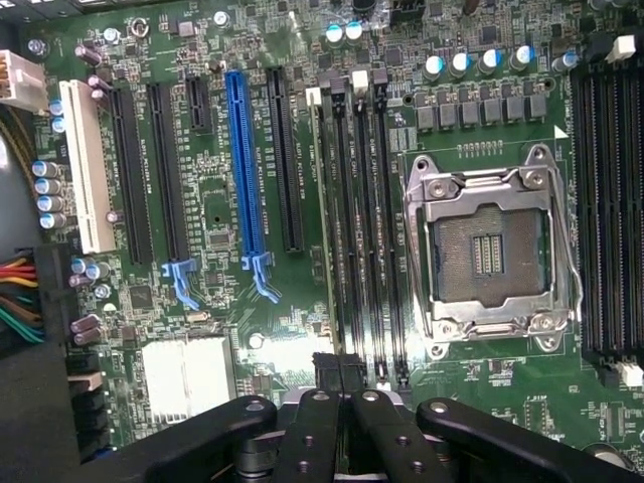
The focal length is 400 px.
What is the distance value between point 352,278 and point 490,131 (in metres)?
0.099

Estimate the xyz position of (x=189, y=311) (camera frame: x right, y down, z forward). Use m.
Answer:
(-0.071, 0.035, 0.213)

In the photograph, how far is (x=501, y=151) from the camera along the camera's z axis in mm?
192

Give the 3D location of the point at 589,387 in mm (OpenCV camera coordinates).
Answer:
(136, 72, 199)

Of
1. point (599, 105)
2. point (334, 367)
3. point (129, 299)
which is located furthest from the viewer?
point (129, 299)

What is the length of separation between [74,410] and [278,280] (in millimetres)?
129

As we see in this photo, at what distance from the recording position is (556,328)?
193mm

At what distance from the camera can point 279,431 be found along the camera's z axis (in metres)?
0.099

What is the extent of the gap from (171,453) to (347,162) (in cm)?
15.1

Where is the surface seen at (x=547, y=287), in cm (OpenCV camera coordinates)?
(11.1, 2.0, 19.3)

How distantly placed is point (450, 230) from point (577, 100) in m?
0.084

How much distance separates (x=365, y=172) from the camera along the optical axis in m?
0.197

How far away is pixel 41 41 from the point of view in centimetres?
20.6

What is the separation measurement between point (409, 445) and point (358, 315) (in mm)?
122

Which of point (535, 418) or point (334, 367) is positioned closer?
point (334, 367)

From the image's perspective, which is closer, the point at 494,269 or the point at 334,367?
the point at 334,367

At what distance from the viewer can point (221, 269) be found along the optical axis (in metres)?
0.209

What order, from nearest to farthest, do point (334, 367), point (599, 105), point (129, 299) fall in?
point (334, 367), point (599, 105), point (129, 299)

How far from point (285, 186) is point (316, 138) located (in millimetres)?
28

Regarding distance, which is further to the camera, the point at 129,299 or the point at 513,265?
the point at 129,299

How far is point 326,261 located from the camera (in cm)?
20.2

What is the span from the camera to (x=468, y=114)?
0.612 feet

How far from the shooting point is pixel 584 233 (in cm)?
18.9
